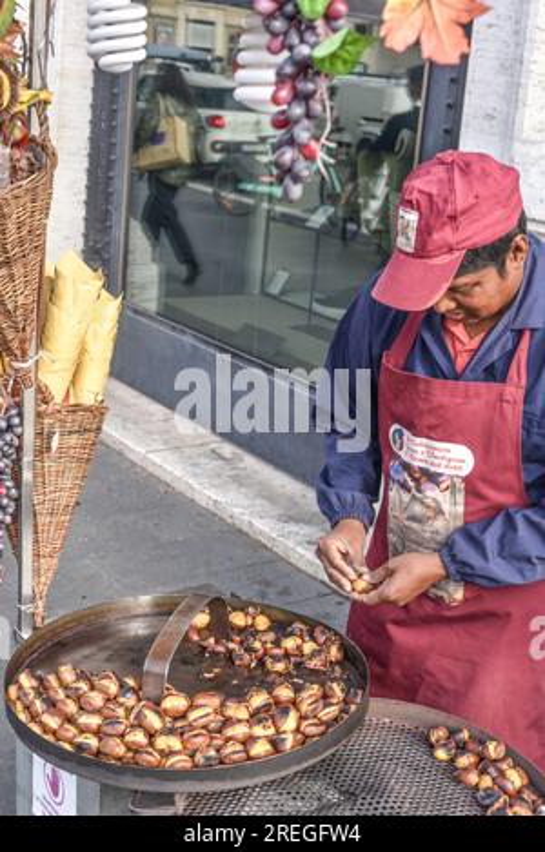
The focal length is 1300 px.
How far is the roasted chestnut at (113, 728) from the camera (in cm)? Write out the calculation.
Opposite edges: (101, 725), (126, 729)
Real size ≈ 4.9 cm
Size in pixels = √((126 - 101)² + (729 - 725)²) = 25 px
Distance = focal length × real size / size in pixels = 1300 × 4.9 / 25 = 254.8 cm
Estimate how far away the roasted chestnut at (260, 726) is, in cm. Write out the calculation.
Opposite edges: (249, 728), (275, 728)
Real size ≈ 4.8 cm
Size in pixels = 275 - 249 = 26 px
Distance = focal length × real size / size in pixels = 1300 × 4.8 / 26 = 240.0 cm
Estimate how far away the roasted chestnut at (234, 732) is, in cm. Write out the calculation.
Opposite edges: (221, 732), (250, 732)
Real size ≈ 5.2 cm
Size in pixels = 250 - 221 = 29 px
Distance = focal length × real size / size in pixels = 1300 × 5.2 / 29 = 233.1 cm
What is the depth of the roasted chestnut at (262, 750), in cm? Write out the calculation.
Opposite edges: (246, 748), (274, 748)
Real size ≈ 5.1 cm
Size in pixels = 274 - 246 = 28 px
Distance = focal length × real size / size in pixels = 1300 × 5.1 / 28 = 236.8 cm
